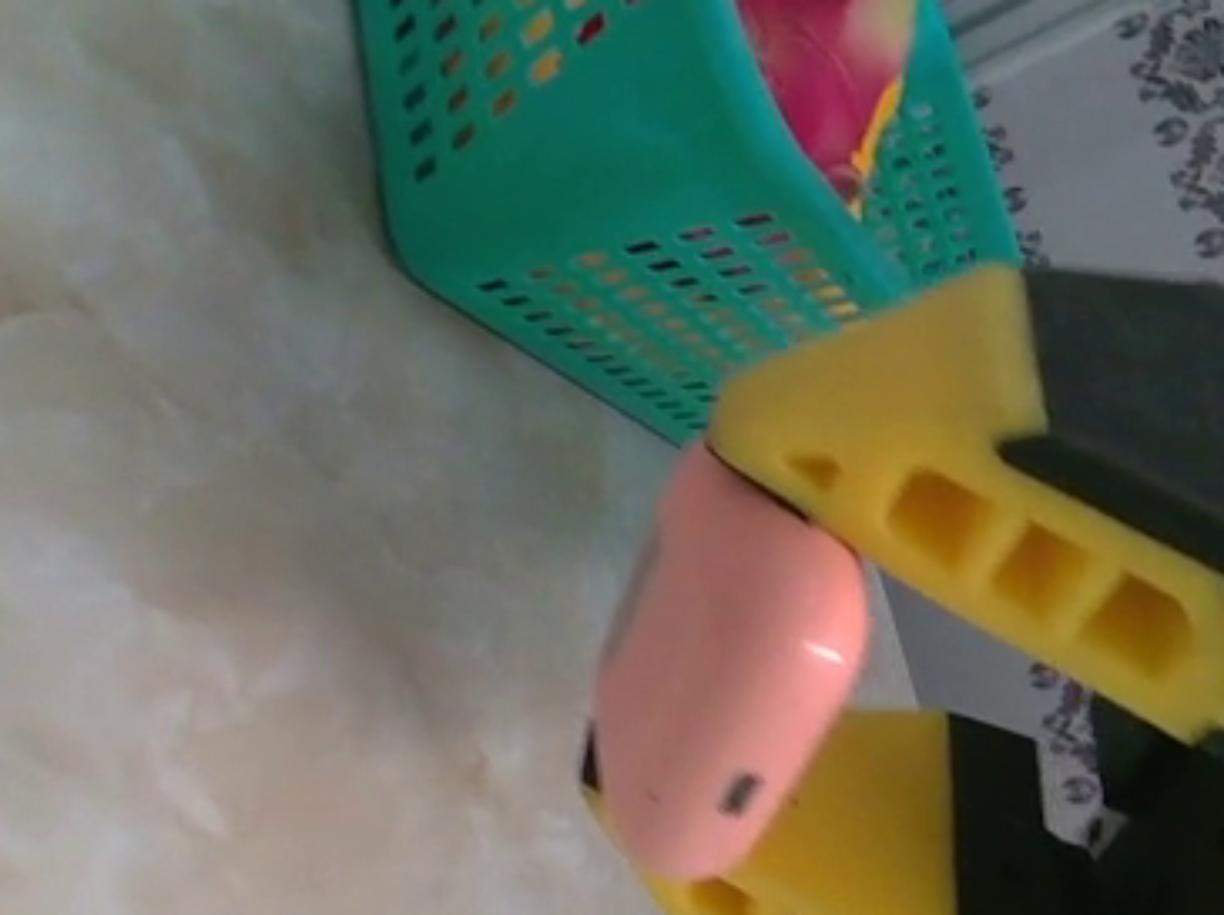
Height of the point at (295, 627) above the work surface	0 mm.
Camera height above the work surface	160 mm.
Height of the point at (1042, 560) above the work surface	138 mm.
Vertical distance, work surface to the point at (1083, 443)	147 mm.
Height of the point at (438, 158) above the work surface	24 mm.
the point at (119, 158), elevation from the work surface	0 mm.
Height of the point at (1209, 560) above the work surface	154 mm.
